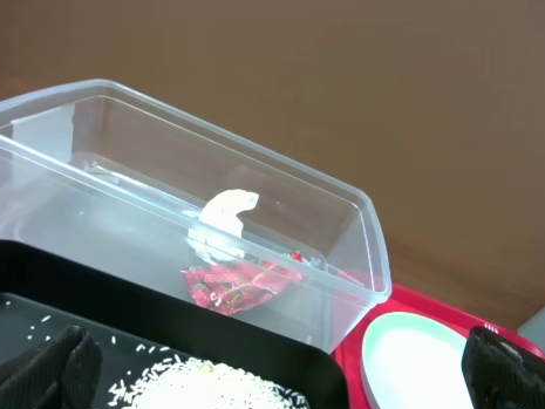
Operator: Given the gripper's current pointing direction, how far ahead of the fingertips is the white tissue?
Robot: ~10.8 inches
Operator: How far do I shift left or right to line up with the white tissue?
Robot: 1.8 inches left
